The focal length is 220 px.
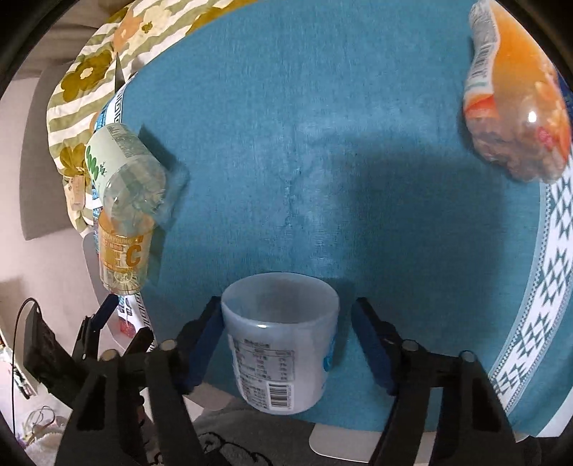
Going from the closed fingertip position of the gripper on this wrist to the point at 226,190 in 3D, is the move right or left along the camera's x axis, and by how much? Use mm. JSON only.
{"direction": "left", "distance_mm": 44}

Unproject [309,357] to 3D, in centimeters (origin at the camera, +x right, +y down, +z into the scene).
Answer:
(1.0, 5.2, 9.2)

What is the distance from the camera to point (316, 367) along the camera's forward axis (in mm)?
97

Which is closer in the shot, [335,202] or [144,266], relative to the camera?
[335,202]

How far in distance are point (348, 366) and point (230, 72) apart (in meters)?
0.23

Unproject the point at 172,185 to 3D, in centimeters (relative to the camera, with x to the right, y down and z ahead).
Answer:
(-9.9, -5.1, 16.7)

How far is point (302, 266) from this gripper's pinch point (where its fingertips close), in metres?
0.03

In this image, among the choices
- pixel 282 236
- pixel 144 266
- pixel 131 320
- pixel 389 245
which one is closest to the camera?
pixel 389 245

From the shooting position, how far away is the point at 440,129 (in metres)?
0.08

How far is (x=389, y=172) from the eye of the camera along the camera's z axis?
0.338 feet

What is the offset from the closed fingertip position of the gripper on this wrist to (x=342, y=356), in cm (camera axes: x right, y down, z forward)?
(3.9, 4.5, 1.3)

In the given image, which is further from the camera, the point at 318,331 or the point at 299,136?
the point at 299,136

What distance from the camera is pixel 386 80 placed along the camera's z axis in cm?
8.8

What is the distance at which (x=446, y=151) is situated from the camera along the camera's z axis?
86 mm

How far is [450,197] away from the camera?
92 mm

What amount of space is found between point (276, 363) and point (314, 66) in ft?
0.54

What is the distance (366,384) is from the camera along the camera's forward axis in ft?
0.46

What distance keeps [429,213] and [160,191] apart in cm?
19.7

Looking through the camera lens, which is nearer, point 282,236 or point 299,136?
point 299,136

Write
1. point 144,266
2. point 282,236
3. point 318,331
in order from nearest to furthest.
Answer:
point 318,331 < point 282,236 < point 144,266

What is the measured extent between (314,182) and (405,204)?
52mm

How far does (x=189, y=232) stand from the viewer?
0.17 metres

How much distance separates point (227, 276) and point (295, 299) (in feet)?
0.23

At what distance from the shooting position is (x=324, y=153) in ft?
0.38

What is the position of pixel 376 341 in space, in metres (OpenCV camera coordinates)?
(0.038, 0.041, 0.081)

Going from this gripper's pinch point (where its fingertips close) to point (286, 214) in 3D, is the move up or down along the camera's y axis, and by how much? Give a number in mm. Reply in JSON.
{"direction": "up", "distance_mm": 55}
